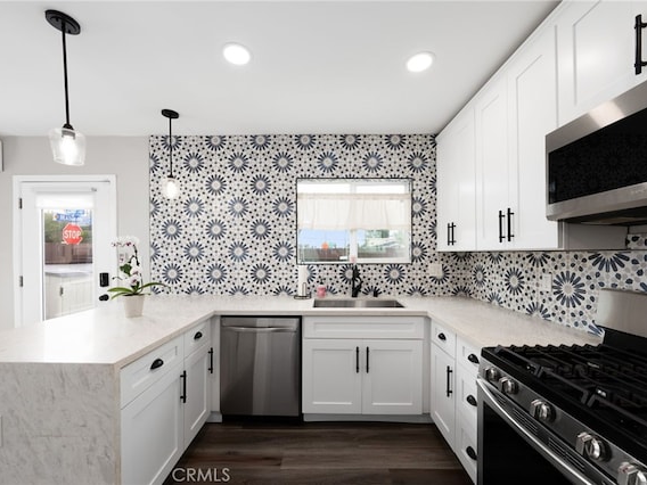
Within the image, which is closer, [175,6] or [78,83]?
[175,6]

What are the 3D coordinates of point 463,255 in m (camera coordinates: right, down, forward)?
(1.34, 0.13, 3.08)

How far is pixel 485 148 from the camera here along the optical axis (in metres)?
2.04

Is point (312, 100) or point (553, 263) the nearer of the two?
point (553, 263)

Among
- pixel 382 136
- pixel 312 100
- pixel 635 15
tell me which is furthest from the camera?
pixel 382 136

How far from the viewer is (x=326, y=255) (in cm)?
318

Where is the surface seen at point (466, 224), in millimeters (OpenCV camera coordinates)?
(1057, -130, 2372)

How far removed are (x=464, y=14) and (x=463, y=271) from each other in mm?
2167

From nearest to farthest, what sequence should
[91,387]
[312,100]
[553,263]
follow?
[91,387] < [553,263] < [312,100]

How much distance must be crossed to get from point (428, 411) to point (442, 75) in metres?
2.34

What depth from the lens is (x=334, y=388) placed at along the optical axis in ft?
7.92

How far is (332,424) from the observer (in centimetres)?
243

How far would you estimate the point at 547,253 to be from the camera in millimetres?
2002

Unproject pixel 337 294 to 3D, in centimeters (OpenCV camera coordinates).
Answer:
(14, 50, 309)

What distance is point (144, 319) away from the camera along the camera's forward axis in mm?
2082

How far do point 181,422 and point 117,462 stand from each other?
0.69m

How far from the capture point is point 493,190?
1944 millimetres

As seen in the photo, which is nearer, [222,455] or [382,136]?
[222,455]

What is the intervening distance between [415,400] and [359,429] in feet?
1.52

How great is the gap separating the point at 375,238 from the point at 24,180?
3468 millimetres

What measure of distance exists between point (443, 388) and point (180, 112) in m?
2.84

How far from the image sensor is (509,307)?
235cm

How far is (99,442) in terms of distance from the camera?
1.29 m
